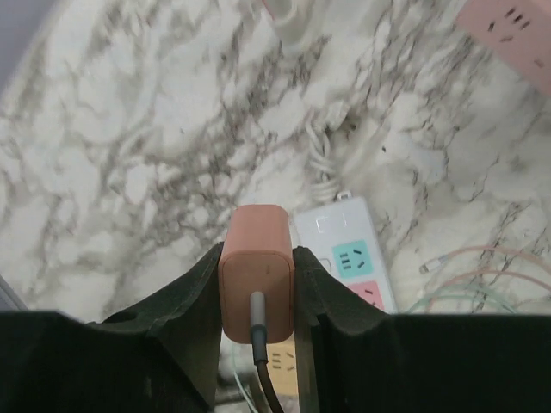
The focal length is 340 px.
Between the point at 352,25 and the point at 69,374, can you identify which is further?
the point at 352,25

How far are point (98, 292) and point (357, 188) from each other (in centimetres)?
37.2

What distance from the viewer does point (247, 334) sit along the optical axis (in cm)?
12.2

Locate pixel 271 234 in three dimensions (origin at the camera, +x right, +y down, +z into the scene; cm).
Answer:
(-0.2, 0.9, 12.6)

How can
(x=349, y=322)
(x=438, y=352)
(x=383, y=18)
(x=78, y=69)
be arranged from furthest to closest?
1. (x=78, y=69)
2. (x=383, y=18)
3. (x=349, y=322)
4. (x=438, y=352)

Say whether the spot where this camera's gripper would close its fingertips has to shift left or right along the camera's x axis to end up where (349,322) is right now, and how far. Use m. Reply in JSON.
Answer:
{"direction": "right", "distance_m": 0.021}

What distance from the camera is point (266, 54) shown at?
389 mm

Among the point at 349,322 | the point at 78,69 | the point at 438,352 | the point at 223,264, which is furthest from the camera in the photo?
the point at 78,69

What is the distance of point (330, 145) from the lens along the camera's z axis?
0.374 meters

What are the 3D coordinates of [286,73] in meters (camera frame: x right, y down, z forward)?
(0.010, -0.156, 0.384)

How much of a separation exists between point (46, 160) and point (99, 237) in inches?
5.49

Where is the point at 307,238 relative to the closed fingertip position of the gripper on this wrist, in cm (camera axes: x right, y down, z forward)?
(3.8, 1.1, 20.5)

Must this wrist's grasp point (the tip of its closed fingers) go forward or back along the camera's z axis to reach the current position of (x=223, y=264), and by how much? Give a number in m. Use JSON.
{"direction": "back", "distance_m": 0.035}

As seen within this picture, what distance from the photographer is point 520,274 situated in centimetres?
33.2

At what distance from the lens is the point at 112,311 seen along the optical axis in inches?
17.91

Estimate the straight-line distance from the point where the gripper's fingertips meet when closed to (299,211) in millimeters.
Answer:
239

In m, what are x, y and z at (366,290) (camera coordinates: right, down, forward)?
(0.089, 0.080, 0.338)

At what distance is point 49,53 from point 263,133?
33.7cm

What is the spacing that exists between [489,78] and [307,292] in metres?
0.351

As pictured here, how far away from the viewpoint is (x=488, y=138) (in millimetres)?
335

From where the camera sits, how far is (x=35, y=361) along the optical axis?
31 mm

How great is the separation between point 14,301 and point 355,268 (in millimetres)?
521

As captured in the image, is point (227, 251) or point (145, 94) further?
point (145, 94)

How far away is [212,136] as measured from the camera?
409 millimetres

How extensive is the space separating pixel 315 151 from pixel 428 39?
167 mm

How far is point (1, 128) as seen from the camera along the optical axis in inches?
19.42

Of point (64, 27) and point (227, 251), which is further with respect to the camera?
point (64, 27)
